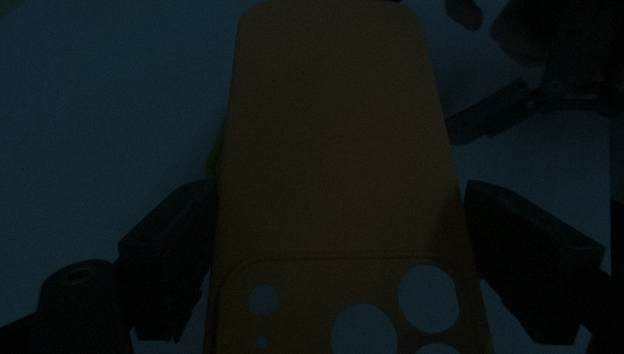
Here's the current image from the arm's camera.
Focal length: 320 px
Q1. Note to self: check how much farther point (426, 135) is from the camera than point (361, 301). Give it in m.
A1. By about 0.020 m.

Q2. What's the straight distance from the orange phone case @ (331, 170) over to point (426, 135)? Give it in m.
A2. The distance is about 0.031 m.

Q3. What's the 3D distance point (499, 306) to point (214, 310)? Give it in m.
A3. 0.192 m or so.

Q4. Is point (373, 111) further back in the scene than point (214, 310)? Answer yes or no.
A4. Yes

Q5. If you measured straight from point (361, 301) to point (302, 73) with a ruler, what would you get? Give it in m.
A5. Somewhere around 0.071 m.

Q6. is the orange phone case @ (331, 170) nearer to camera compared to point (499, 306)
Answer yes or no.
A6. Yes

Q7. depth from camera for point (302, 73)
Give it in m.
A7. About 0.103 m.

